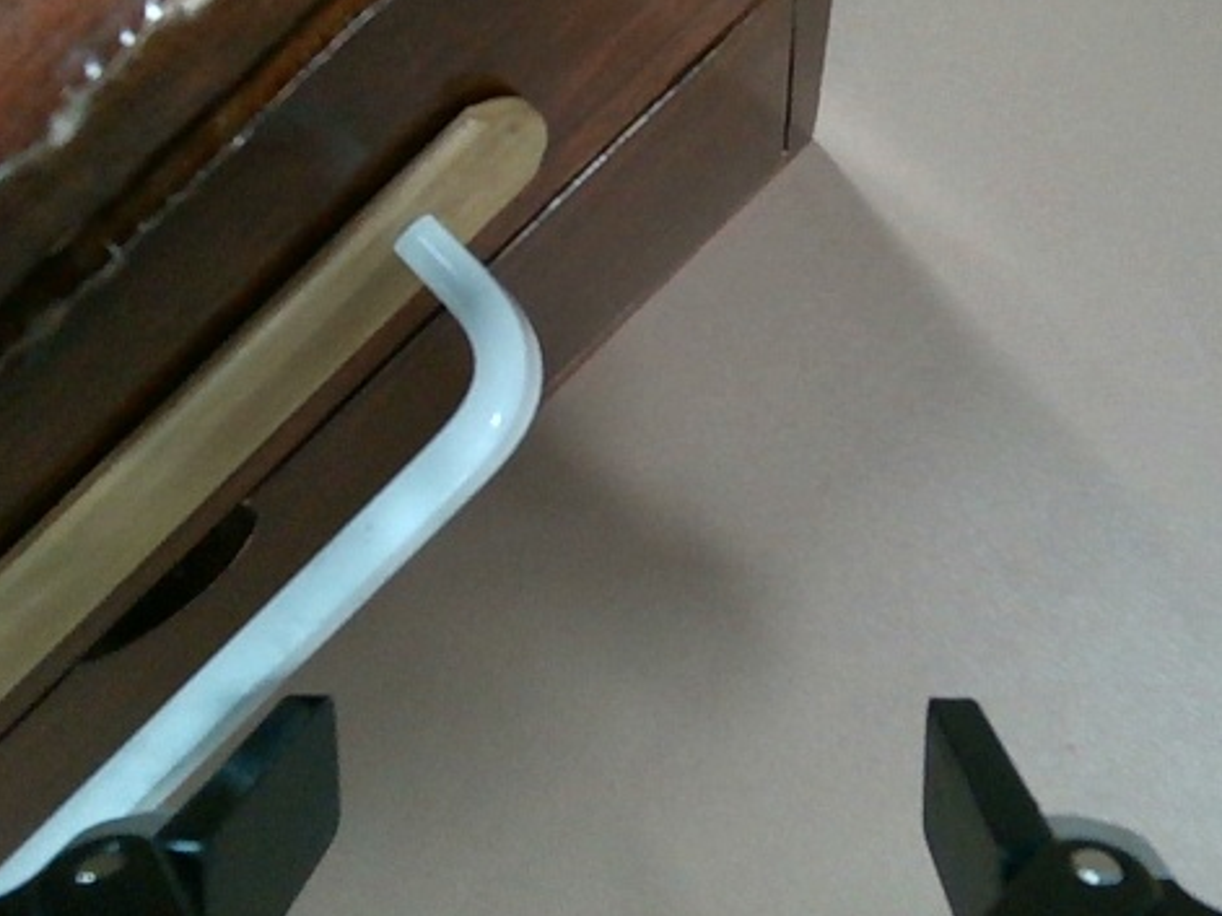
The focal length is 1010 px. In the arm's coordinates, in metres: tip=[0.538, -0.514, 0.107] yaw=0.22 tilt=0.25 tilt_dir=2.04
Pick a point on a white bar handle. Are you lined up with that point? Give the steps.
White bar handle: at (413, 491)
Going straight down, the gripper lands at: (684, 658)
Gap right in the image ≈ -0.022 m
Gap up in the image ≈ 0.042 m
Image right, in the arm's axes = (cos(yaw), sin(yaw)) = (cos(0.22), sin(0.22)) = (0.976, 0.218)
Image up, in the arm's axes = (-sin(yaw), cos(yaw)) = (-0.218, 0.976)
Move = gap right × image right + gap up × image up = -0.022 × (0.976, 0.218) + 0.042 × (-0.218, 0.976) = (-0.031, 0.036) m
Goal = tip + move = (0.538, -0.514) + (-0.031, 0.036) = (0.507, -0.478) m
Distance to move = √((-0.031)² + 0.036²) = 0.048 m
Lined up (within 0.02 m)? 0.048 ≥ 0.02, so no
